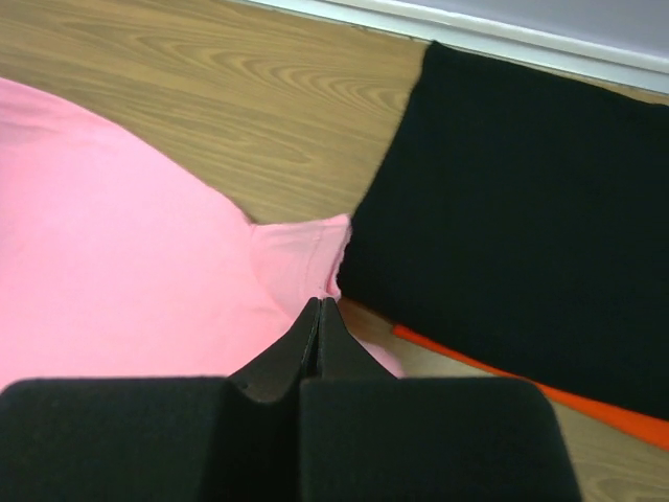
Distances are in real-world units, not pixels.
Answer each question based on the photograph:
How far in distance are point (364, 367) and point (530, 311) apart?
0.219m

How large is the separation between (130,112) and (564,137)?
1.266 feet

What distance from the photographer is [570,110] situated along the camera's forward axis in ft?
0.967

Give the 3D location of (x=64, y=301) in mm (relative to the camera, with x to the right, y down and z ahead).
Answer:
(-242, 42, 364)

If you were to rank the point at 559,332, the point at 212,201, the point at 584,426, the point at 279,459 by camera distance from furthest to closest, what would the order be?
the point at 212,201 → the point at 584,426 → the point at 559,332 → the point at 279,459

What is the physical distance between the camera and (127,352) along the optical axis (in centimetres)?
34.3

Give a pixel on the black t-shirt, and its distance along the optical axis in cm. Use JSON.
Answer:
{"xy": [523, 209], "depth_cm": 28.7}

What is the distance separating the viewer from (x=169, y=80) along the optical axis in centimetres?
40.5

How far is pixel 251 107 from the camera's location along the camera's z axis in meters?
0.383

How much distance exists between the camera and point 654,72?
13.58 inches

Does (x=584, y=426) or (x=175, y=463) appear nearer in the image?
(x=175, y=463)

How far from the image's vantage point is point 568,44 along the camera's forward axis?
1.167 feet

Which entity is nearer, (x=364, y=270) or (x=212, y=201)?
(x=364, y=270)

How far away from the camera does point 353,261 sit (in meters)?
0.301

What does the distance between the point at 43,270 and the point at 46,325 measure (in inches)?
2.04

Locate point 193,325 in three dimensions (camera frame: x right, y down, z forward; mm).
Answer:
(-118, 59, 340)

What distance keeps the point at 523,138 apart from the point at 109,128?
0.375 metres

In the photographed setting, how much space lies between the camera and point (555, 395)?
271 mm
